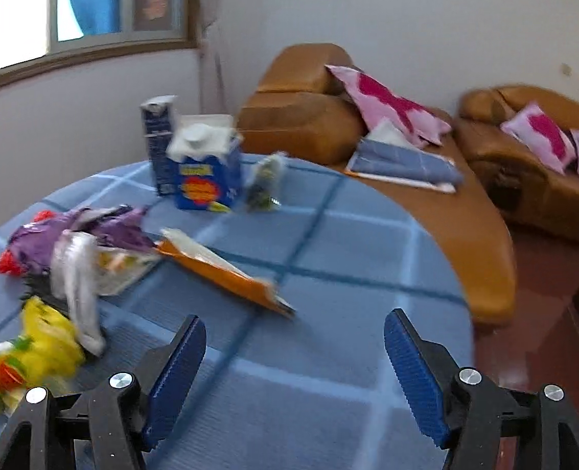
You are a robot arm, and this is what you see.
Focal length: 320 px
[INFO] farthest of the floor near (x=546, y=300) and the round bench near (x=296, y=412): the floor
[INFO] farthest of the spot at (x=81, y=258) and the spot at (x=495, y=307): the spot at (x=495, y=307)
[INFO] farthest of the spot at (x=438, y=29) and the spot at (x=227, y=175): the spot at (x=438, y=29)
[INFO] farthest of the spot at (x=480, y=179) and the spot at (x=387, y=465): the spot at (x=480, y=179)
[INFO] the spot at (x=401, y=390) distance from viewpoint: 17 centimeters
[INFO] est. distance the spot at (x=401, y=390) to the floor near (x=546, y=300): 140 centimeters
